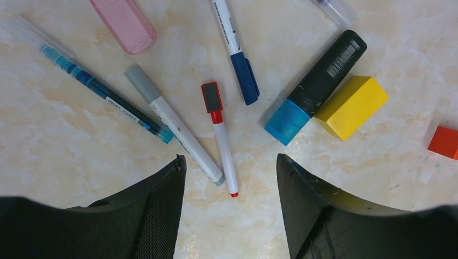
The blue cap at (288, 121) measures 3.1 cm across.
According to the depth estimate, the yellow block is 18.4 cm from the camera.
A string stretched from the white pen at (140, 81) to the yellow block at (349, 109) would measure 16.5 cm.
